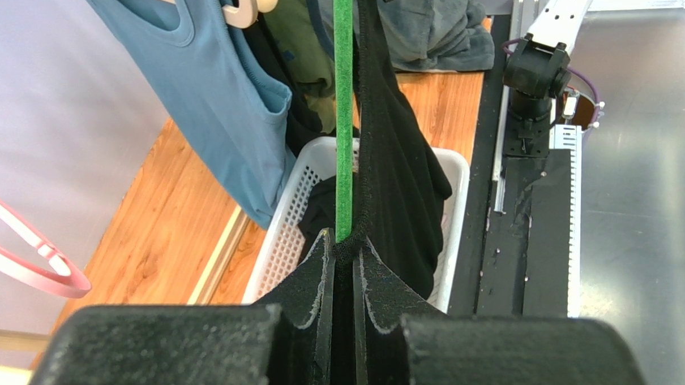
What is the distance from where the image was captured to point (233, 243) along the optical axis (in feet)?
2.187

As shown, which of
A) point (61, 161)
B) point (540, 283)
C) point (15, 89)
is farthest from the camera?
point (61, 161)

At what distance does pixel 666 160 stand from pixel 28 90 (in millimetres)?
1024

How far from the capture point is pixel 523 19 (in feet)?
2.457

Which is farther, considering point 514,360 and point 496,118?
point 496,118

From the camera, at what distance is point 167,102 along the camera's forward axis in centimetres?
56.7

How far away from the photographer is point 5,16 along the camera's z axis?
0.573 metres

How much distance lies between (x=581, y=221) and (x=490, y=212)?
12.7cm

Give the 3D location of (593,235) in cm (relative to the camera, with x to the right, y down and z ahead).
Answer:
(36.5, 6.3, 52.5)

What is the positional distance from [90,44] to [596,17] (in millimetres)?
972

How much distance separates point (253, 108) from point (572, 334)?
1.396 feet

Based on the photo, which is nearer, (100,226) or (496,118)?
(496,118)

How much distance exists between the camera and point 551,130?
61.4 cm

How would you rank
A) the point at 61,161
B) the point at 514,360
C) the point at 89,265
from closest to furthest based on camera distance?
the point at 514,360, the point at 61,161, the point at 89,265

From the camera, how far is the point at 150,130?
84.9 centimetres

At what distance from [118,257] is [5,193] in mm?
211

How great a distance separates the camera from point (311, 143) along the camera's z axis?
596 millimetres

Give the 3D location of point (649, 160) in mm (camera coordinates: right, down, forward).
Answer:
(471, -50, 553)

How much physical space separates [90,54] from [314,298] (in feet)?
2.712

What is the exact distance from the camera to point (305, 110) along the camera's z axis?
0.510 m

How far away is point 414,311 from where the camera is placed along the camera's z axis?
74 mm

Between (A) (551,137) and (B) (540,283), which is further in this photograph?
(A) (551,137)

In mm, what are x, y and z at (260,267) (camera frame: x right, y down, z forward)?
(-116, 106, 523)
